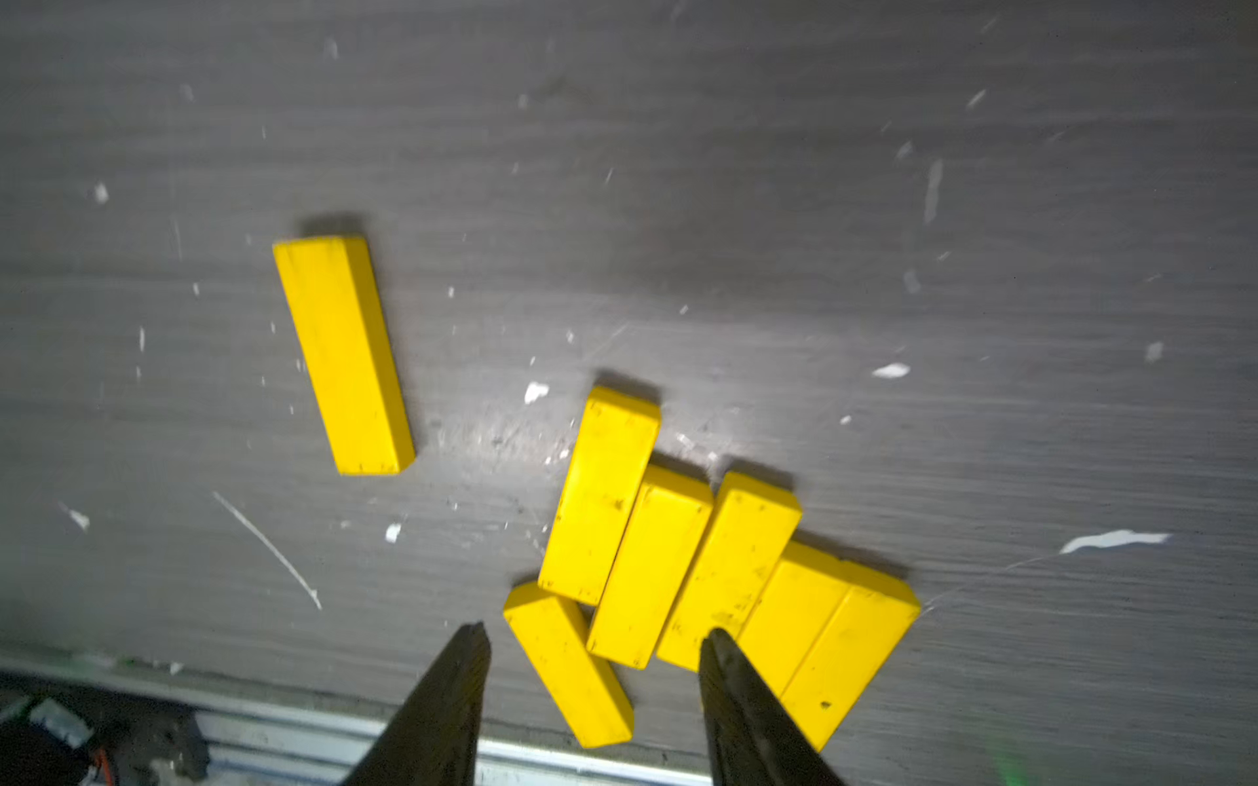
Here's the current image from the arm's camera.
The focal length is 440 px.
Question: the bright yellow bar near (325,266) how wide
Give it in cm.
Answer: 3.4 cm

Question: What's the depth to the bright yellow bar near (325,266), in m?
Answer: 0.167 m

